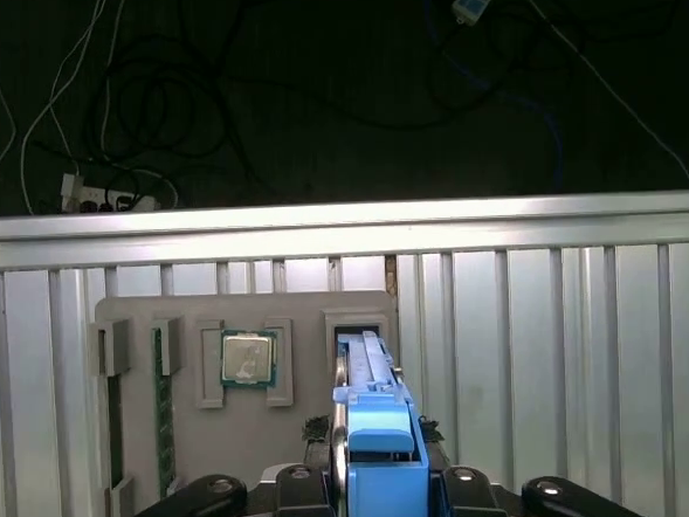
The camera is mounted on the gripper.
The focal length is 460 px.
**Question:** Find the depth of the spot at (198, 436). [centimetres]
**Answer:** Its depth is about 31.6 centimetres.

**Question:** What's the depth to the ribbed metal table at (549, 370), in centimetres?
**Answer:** The depth is 33.3 centimetres.

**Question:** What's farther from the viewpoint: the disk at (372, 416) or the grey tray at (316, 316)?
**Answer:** The more distant is the grey tray.

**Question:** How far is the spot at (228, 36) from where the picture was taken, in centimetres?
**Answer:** That's 113.7 centimetres.

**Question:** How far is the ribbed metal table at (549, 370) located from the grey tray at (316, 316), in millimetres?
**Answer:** Just about 173 millimetres.

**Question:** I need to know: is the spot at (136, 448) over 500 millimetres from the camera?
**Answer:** no

